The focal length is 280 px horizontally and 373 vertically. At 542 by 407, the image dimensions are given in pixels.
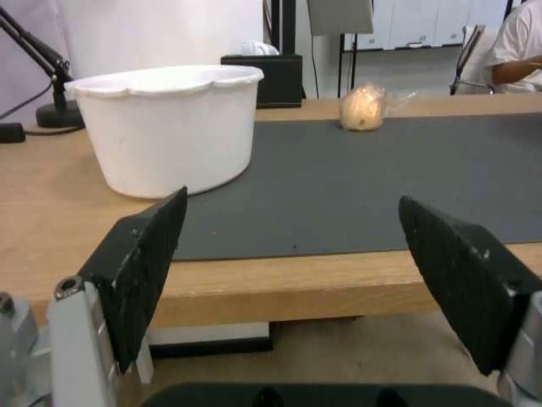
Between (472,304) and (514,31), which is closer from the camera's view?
(472,304)

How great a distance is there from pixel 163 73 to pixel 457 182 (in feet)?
1.434

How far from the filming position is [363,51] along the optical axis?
2759 mm

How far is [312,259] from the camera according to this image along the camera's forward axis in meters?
0.224

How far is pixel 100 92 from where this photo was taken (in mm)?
250

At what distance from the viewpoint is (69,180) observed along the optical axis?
1.175ft

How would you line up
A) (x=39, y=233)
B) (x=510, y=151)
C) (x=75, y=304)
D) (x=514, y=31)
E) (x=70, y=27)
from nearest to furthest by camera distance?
(x=75, y=304) → (x=39, y=233) → (x=510, y=151) → (x=70, y=27) → (x=514, y=31)

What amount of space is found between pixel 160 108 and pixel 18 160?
0.336 m

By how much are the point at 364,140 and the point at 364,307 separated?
30.1 centimetres

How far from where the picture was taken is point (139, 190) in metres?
0.297

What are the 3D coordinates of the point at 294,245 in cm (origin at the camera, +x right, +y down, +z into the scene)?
(2.1, 2.7, 23.7)

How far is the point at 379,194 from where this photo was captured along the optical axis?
0.307m

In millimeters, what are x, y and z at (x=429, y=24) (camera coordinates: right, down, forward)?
(1588, -1331, 2697)

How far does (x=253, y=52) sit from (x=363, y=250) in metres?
0.591

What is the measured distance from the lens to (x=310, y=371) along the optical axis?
1.067 meters

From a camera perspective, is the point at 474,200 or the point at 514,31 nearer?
the point at 474,200

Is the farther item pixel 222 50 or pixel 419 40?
pixel 419 40

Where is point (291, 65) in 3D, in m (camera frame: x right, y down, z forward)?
(0.053, -0.252, 0.670)

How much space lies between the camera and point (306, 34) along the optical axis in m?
2.790

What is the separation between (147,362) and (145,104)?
3.328 ft

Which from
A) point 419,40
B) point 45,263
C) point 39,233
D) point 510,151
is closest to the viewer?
point 45,263

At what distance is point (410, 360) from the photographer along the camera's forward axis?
109.4 centimetres

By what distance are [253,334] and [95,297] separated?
3.666 ft
